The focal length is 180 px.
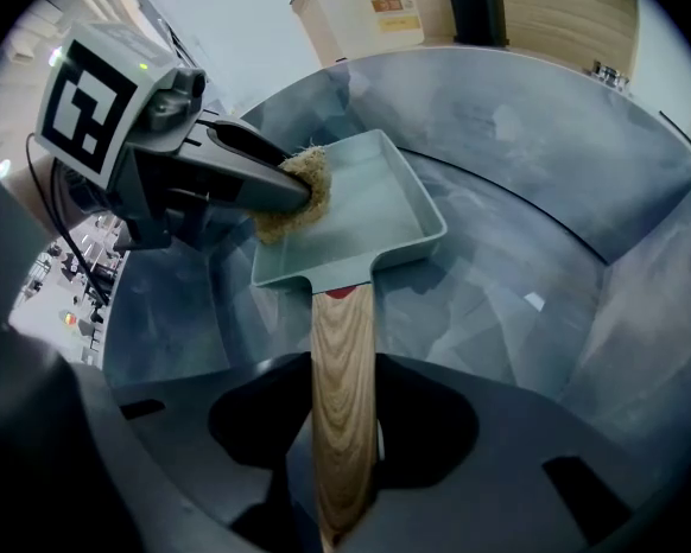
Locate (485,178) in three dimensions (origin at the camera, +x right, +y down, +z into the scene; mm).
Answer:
(155, -107, 153)

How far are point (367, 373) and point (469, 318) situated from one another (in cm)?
8.4

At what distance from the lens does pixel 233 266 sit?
0.228 m

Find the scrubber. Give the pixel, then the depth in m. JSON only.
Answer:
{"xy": [312, 167], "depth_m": 0.126}

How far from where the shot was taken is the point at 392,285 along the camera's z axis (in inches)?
5.75

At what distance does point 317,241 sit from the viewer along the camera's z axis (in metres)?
0.192

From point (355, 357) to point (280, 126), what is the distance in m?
0.303

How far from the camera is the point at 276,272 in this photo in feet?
0.580

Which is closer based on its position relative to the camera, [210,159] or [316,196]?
[210,159]

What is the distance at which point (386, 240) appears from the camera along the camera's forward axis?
16.4 centimetres

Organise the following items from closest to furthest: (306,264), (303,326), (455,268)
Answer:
(455,268) < (303,326) < (306,264)

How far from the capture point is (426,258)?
146mm

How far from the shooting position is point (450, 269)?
0.440ft

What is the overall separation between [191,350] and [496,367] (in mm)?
252

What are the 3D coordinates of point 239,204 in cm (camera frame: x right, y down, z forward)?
(-7.5, -5.0, 11.0)

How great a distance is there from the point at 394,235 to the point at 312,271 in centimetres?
8.6

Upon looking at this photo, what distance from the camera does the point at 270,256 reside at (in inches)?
6.97

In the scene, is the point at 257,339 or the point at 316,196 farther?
the point at 257,339

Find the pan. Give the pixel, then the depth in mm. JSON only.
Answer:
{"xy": [365, 210], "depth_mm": 190}
